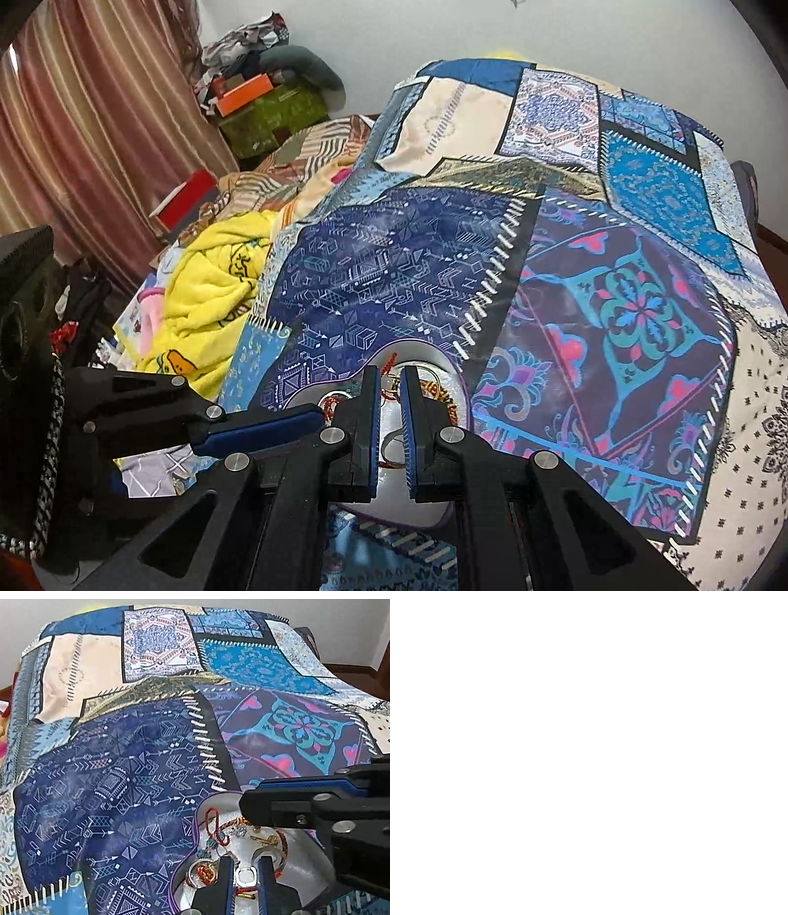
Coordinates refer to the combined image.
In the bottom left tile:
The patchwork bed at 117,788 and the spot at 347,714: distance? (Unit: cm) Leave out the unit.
28.6
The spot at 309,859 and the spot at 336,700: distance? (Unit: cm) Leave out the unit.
33.4
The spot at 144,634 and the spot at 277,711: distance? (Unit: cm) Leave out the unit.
45.6
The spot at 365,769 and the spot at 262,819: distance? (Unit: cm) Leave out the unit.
5.7
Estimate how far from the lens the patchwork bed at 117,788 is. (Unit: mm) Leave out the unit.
213
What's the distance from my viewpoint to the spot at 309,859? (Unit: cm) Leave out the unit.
14.5
